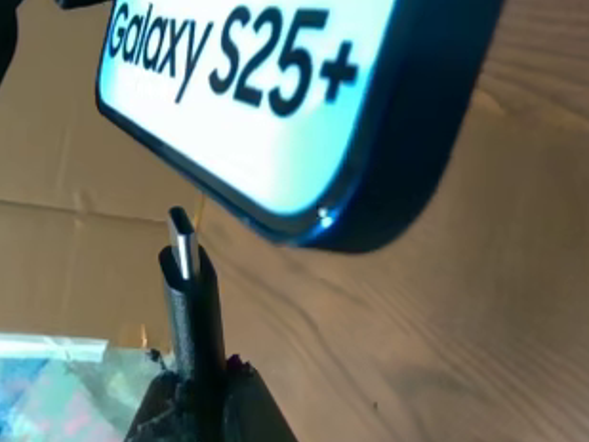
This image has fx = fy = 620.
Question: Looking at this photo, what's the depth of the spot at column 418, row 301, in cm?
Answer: 50.6cm

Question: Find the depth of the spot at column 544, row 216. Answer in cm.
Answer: 41.6cm

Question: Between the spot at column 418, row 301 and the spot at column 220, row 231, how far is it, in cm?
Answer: 41.1cm

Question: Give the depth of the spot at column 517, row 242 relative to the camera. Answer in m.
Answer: 0.431m

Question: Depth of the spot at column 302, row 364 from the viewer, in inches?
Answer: 25.1in

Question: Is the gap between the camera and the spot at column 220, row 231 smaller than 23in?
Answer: No

